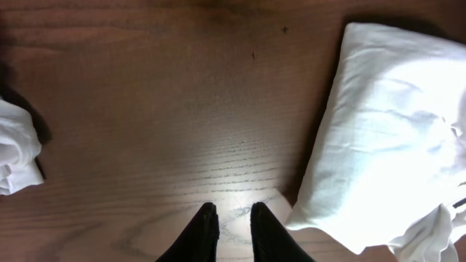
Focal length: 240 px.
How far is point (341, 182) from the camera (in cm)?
20.5
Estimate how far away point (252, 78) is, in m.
0.232
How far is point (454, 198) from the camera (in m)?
0.237
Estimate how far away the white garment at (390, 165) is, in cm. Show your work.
Real size: about 19.9 cm
Edges: (371, 245), (422, 35)
Size in the image = sqrt((422 - 371)^2 + (245 - 35)^2) = 216 px
Depth = focal length * real size / size in the image = 240 * 19.9 / 216 = 22.1 cm
